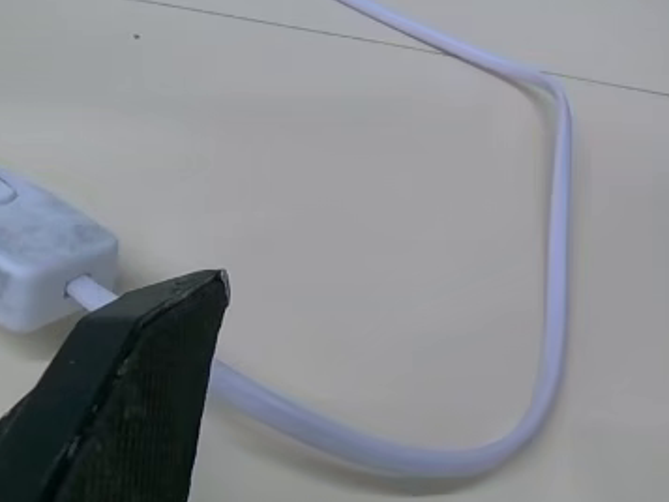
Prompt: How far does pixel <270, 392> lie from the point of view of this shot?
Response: Pixel <270, 392> appears at a camera distance of 5.7 in.

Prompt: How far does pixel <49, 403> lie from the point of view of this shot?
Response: Pixel <49, 403> appears at a camera distance of 2.7 in.

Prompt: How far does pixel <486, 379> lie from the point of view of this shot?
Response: Pixel <486, 379> appears at a camera distance of 6.6 in.

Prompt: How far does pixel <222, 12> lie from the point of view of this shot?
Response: Pixel <222, 12> appears at a camera distance of 10.6 in.

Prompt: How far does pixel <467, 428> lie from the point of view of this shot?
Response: Pixel <467, 428> appears at a camera distance of 6.2 in.

